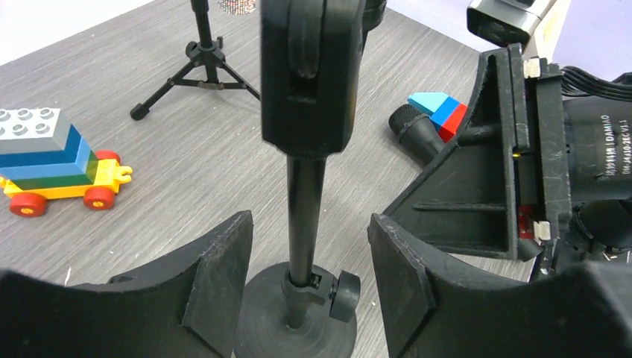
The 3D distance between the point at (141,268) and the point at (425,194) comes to 14.6 centimetres.
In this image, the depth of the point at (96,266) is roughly 30.6 centimetres.
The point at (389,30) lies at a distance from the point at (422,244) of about 58.1 centimetres.
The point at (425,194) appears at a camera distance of 18.1 centimetres.
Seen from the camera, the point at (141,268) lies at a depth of 8.3 centimetres.
